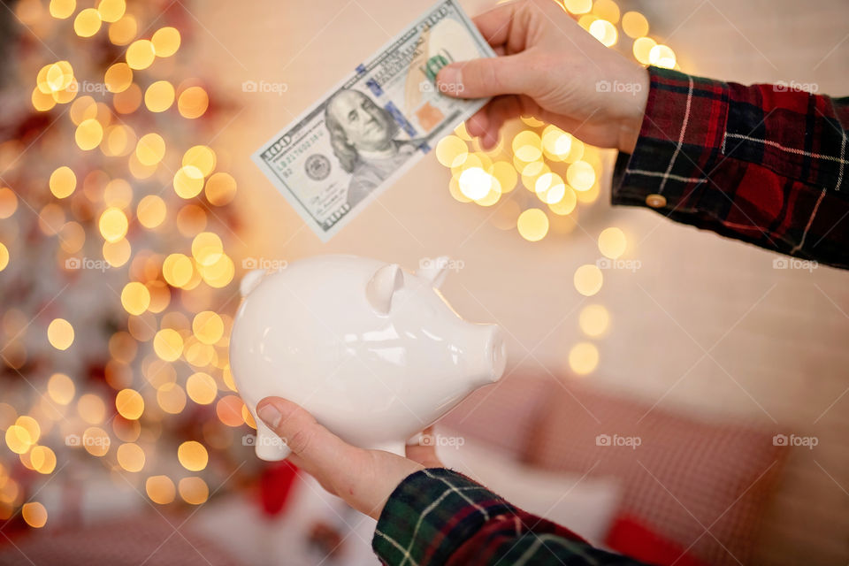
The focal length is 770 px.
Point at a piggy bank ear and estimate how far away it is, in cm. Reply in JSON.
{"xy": [384, 287], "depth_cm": 45.2}
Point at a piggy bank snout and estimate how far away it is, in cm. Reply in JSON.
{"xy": [493, 355], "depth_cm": 47.1}
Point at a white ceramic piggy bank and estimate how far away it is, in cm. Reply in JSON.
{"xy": [357, 348], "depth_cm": 45.9}
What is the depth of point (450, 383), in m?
0.47
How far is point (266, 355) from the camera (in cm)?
47.3
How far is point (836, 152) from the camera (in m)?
0.55
